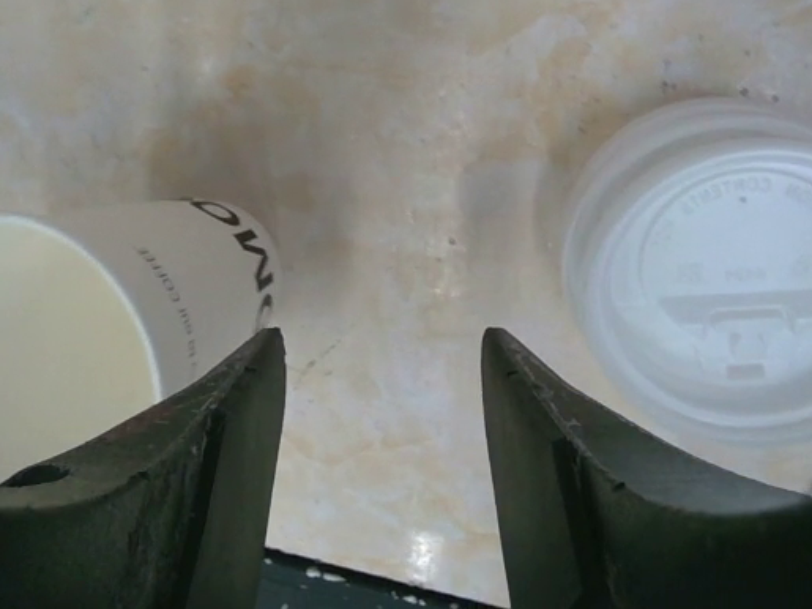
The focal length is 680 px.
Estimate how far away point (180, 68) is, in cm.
27.3
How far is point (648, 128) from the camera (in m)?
0.213
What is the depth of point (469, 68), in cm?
24.5
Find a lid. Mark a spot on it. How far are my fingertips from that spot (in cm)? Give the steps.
Where the fingertips would meet: pixel (382, 339), depth ≈ 14.9 cm
Lid: pixel (765, 295), depth ≈ 21.0 cm
Ahead = object depth − fingertip depth = 21.0 − 14.9 = 6.1 cm
Right of the fingertips ≈ 11.7 cm
Down from the fingertips ≈ -0.5 cm
Distance = √(ahead² + right² + down²) = √(6.1² + 11.7² + (-0.5)²) = 13.2 cm
